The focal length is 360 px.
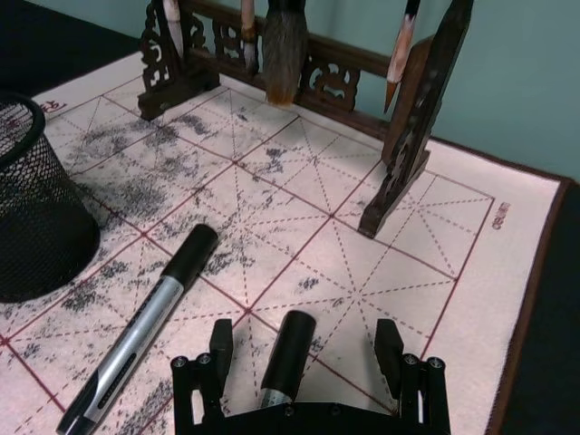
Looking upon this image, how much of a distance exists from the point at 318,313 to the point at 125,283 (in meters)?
0.127

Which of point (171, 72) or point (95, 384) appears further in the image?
point (171, 72)

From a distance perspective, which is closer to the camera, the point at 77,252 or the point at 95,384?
the point at 95,384

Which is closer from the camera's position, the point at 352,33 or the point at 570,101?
the point at 570,101

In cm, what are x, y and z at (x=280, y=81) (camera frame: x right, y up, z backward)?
(-0.5, 9.8, -25.5)

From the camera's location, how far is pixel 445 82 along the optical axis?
21.3cm

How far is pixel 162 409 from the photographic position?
183 millimetres

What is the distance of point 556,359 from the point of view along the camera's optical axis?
0.202 meters

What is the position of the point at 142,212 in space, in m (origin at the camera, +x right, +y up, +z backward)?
(-0.111, 0.004, -0.274)

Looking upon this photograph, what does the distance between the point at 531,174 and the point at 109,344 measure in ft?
1.149

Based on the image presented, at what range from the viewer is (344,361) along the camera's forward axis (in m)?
0.202

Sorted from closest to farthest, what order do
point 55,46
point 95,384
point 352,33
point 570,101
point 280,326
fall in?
1. point 95,384
2. point 280,326
3. point 570,101
4. point 352,33
5. point 55,46

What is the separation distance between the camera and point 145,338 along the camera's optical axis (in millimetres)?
197

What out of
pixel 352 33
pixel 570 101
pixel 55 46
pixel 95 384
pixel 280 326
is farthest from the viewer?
pixel 55 46

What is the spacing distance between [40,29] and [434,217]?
23.07 inches

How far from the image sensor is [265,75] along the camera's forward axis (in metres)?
0.260

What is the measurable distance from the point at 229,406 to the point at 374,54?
0.228 metres

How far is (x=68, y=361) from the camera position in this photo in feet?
0.649

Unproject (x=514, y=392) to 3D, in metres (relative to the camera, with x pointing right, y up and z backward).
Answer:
(0.121, -0.094, -0.189)

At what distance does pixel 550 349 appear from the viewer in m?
0.206

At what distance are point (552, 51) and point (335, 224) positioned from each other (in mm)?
212

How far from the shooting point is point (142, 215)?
272mm

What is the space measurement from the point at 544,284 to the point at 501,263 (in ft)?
0.091
